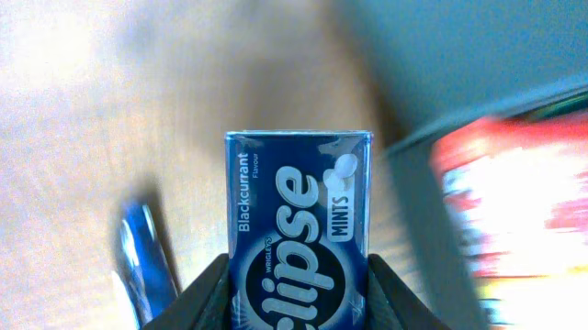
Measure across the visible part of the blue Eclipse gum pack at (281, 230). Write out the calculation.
Actual size ≈ 3.7 cm
Edge pixels: (229, 230), (367, 230)
Size in pixels = 367 − 229 = 138 px
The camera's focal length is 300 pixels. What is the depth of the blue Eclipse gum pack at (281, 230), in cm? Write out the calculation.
Distance from the camera = focal length × actual size / size in pixels = 300 × 3.7 / 138 = 8.0 cm
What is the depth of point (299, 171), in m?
0.076
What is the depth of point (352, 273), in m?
0.078
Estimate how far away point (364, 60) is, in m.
0.229
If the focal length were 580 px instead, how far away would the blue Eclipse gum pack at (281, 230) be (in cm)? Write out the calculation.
Distance from the camera = focal length × actual size / size in pixels = 580 × 3.7 / 138 = 15.6 cm
